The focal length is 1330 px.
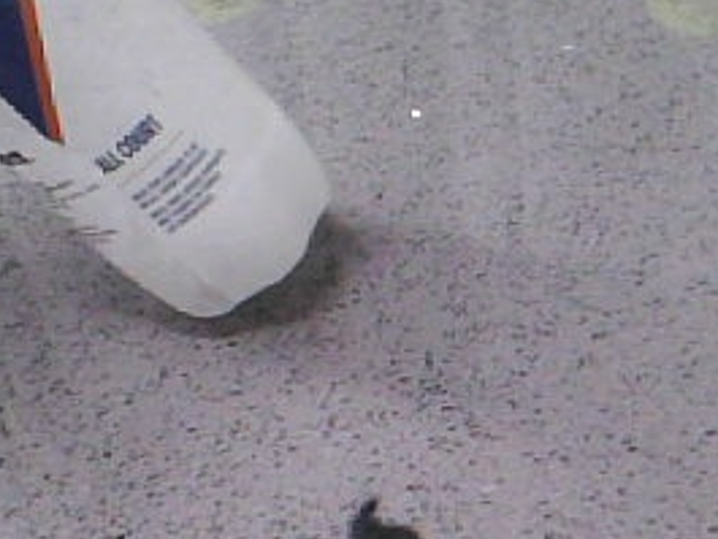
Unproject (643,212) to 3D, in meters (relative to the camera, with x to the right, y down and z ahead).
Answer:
(0.097, -0.019, 0.456)

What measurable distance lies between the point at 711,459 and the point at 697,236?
0.326 ft

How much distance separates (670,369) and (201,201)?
0.484ft

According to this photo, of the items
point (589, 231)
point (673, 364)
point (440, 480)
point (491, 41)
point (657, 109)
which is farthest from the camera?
point (491, 41)

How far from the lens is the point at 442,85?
538 millimetres

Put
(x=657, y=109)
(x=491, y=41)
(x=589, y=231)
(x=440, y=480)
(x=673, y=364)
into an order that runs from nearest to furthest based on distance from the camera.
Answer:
1. (x=440, y=480)
2. (x=673, y=364)
3. (x=589, y=231)
4. (x=657, y=109)
5. (x=491, y=41)

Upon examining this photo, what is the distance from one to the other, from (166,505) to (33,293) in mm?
119

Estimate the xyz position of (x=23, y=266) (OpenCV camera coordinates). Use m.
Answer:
(-0.120, -0.001, 0.476)

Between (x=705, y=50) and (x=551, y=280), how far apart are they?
0.502 ft

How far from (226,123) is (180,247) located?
0.04 m

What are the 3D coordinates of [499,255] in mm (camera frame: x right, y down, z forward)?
(47, -5, 448)

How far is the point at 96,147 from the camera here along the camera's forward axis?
0.38 m

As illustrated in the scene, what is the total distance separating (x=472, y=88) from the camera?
0.53 m

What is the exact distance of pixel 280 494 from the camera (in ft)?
1.24

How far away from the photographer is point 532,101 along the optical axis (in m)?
0.52

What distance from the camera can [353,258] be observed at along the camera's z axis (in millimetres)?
456

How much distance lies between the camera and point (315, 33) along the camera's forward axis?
586 mm

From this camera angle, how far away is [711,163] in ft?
1.55

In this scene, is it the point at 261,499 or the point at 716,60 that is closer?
the point at 261,499

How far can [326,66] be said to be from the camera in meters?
0.56

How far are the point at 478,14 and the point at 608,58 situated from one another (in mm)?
69

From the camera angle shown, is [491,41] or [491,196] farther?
[491,41]

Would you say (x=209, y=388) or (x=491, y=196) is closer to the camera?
(x=209, y=388)
